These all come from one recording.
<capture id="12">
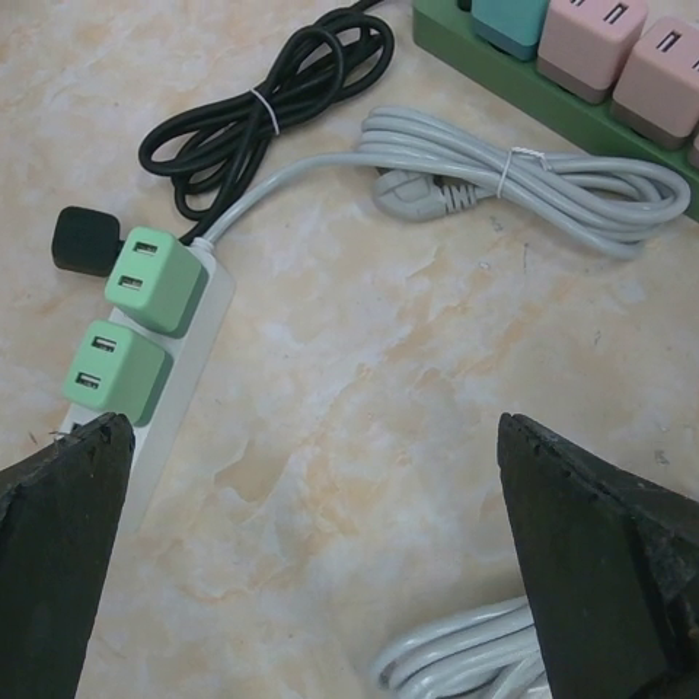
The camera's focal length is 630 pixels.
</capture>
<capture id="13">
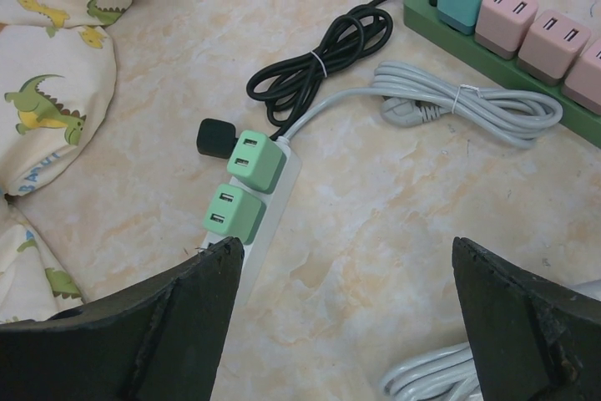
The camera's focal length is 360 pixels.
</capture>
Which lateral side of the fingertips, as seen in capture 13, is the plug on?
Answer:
right
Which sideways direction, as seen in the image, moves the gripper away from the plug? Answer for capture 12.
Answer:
left
